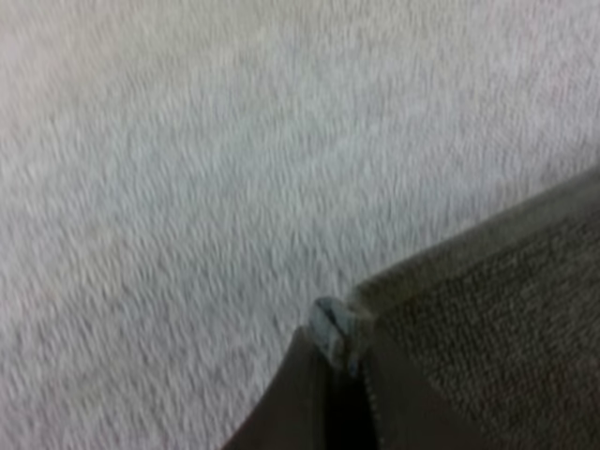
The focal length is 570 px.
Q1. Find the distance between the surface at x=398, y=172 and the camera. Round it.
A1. Estimated at 18 centimeters.

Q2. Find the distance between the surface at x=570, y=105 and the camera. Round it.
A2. Estimated at 19 centimeters.

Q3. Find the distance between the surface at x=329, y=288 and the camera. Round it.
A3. Estimated at 17 centimeters.

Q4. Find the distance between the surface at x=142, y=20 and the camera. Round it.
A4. Estimated at 21 centimeters.

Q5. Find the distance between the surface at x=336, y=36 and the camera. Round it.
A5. Estimated at 20 centimeters.

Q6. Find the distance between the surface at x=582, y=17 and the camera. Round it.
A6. Estimated at 20 centimeters.

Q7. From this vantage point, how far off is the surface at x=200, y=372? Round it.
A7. Approximately 16 centimeters.

